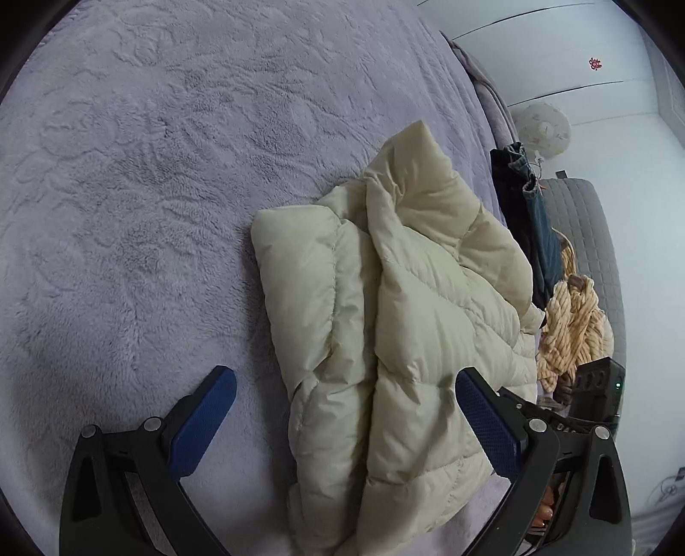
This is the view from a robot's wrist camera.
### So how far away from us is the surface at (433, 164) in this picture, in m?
Maybe 0.125 metres.

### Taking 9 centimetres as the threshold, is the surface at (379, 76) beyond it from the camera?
Yes.

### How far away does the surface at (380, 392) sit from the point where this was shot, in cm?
Roughly 9.9 centimetres.

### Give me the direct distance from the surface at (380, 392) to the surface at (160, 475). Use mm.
I get 83 millimetres.

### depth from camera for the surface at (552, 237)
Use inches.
The camera is 22.1 inches from the surface at (552, 237).

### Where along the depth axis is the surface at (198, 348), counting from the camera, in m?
The camera is 0.086 metres from the surface at (198, 348).

